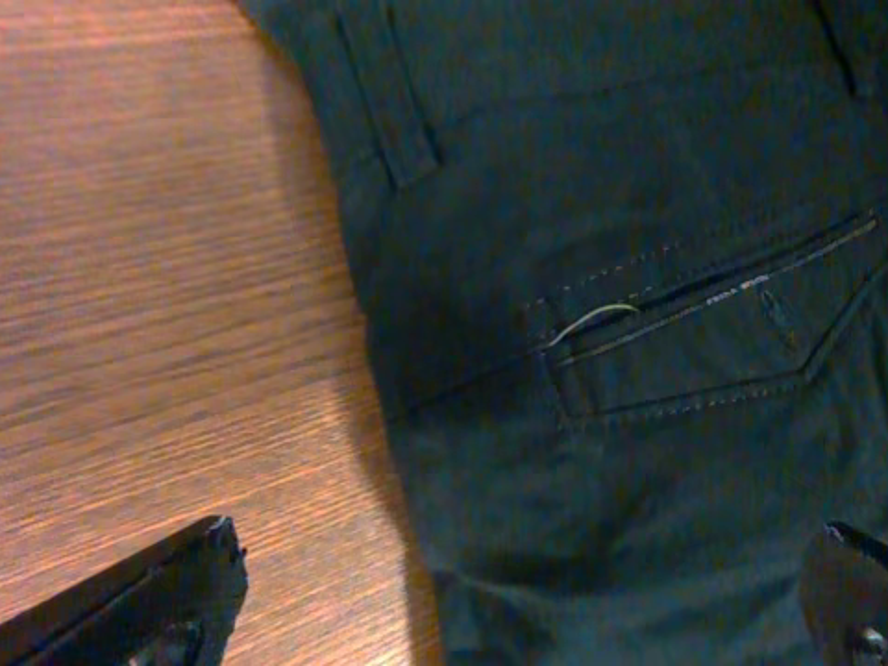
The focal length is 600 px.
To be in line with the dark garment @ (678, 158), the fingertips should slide 4.5 centimeters to the right.
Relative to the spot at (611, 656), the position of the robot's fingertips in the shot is higher.
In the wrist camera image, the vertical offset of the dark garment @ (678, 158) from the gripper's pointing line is 4.4 centimeters up.
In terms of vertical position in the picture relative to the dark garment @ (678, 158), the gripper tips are further down.
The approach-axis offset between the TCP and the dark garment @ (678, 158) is 10.8 centimeters.
